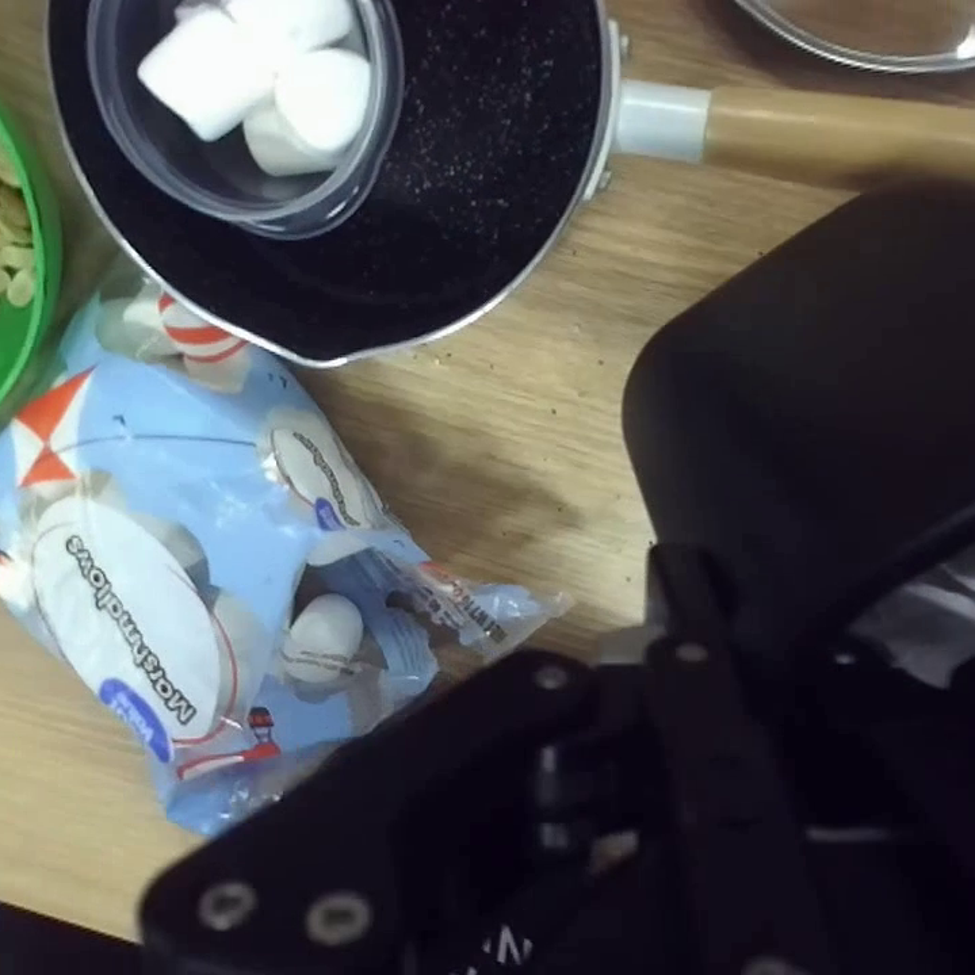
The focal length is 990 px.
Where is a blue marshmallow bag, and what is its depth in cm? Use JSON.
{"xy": [164, 505], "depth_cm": 34.3}
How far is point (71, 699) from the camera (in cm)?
46.2
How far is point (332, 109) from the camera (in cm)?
29.6
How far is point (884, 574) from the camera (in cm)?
12.2
